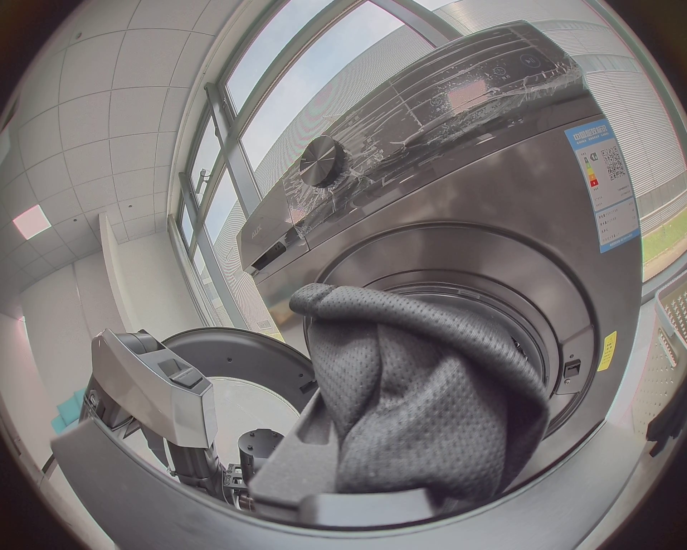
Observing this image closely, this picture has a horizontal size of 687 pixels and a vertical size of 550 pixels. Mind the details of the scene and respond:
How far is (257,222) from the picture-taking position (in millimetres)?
307

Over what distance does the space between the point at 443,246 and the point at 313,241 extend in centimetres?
15.7

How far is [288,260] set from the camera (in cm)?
28.6

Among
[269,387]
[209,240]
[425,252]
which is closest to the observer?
[425,252]

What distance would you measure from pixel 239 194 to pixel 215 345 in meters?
1.28

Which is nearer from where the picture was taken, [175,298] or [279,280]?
[279,280]

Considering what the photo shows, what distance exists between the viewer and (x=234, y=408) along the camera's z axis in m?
0.25

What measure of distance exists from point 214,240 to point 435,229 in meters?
2.58

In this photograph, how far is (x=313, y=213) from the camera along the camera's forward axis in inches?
8.64

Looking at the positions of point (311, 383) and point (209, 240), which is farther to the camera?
point (209, 240)

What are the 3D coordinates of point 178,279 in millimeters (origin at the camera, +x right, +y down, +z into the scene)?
(-2774, 78, 2466)

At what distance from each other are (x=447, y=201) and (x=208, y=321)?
3379 millimetres

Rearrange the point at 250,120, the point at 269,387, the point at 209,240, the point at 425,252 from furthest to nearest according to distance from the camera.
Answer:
the point at 209,240, the point at 250,120, the point at 269,387, the point at 425,252

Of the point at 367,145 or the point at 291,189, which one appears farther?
the point at 291,189

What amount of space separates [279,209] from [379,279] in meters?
0.18

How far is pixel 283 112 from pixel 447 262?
1.42 meters

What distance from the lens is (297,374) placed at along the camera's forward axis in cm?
30.3

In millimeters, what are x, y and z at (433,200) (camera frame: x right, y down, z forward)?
(80, -68, 152)

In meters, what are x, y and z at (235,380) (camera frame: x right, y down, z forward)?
(-0.190, 0.183, 0.268)

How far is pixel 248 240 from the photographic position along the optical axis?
0.34 m

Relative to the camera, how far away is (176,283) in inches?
95.92

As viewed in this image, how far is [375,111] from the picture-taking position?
0.15m

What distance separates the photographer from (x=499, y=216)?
0.13m
